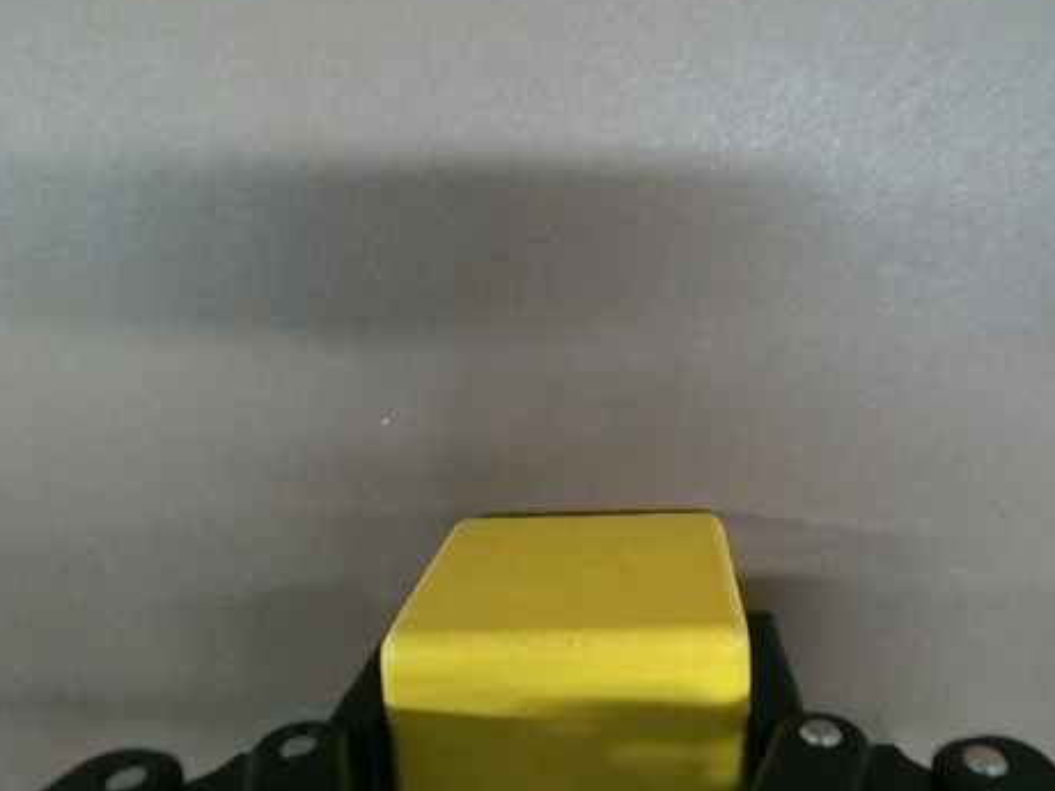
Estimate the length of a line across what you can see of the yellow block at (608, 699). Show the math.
Actual size ≈ 4.8 cm
Edges: (389, 704), (749, 696)
Apparent size = √((749 - 389)² + (704 - 696)²) = 360 px
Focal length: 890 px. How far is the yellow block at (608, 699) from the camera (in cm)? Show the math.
Distance from the camera = focal length × actual size / apparent size = 890 × 4.8 / 360 = 11.9 cm
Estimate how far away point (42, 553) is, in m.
0.172
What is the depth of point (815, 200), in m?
0.158
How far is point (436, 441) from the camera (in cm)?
16.7
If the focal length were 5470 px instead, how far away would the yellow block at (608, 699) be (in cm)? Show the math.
Distance from the camera = focal length × actual size / apparent size = 5470 × 4.8 / 360 = 72.9 cm
